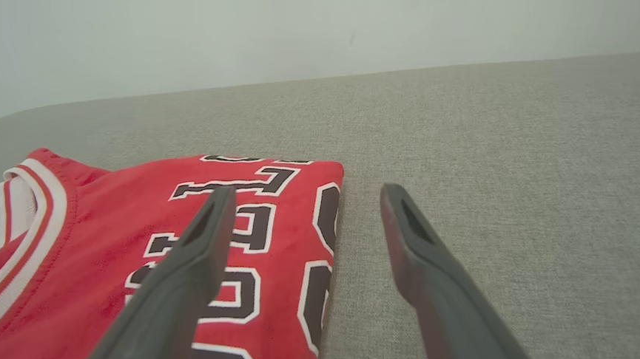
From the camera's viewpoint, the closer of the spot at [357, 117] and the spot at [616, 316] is the spot at [616, 316].
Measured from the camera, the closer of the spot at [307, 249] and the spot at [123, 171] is the spot at [307, 249].
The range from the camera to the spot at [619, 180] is 8 inches.
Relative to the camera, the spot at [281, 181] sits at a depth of 8 inches.
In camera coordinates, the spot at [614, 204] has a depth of 7 inches.
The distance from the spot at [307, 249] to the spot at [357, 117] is 7 inches.
